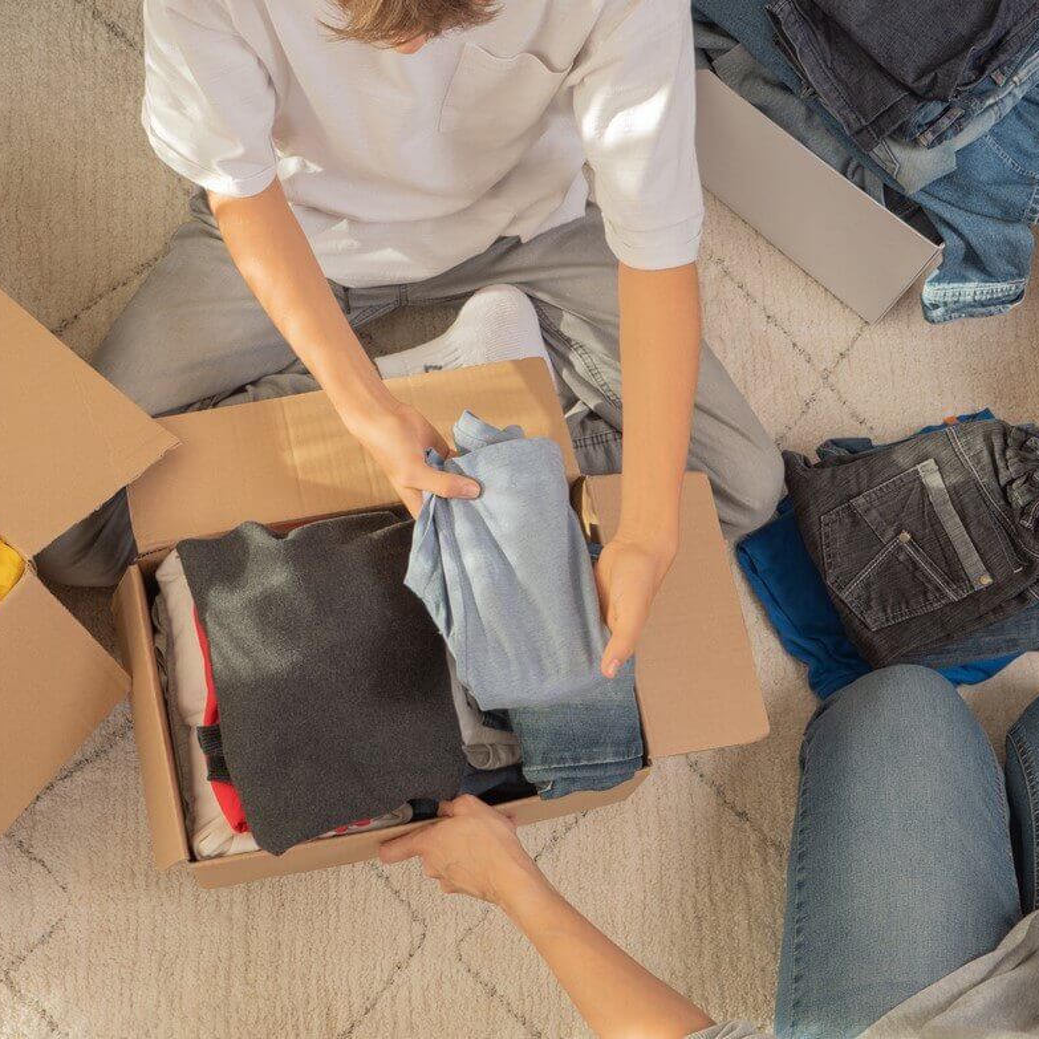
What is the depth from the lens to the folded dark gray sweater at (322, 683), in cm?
88.5
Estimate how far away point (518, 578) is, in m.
0.84
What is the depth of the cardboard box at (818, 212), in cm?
128.7
